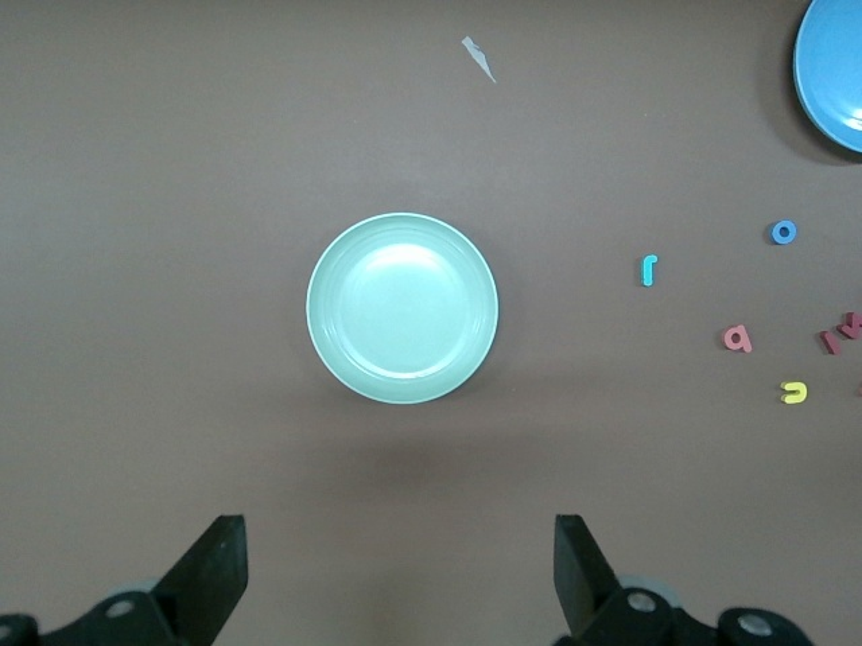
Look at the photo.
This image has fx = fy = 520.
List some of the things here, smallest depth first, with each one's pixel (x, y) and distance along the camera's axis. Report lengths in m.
- blue letter o: [783, 232], 0.551 m
- mint green plate: [403, 307], 0.555 m
- red plastic letter: [831, 343], 0.564 m
- red plastic letter: [736, 338], 0.566 m

